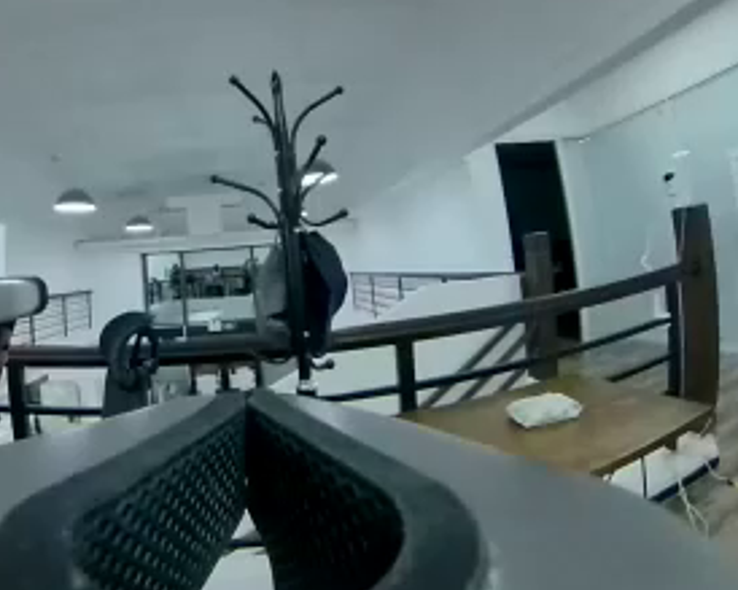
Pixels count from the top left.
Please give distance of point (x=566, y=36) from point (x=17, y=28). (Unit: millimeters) 4197 millimeters
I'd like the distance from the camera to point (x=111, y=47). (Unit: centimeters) 270.5 centimeters
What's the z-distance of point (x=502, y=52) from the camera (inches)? 113.9 inches
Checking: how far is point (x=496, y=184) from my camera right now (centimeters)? 438.0 centimeters
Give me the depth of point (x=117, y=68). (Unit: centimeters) 303.5 centimeters
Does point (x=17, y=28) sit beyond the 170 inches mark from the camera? nope
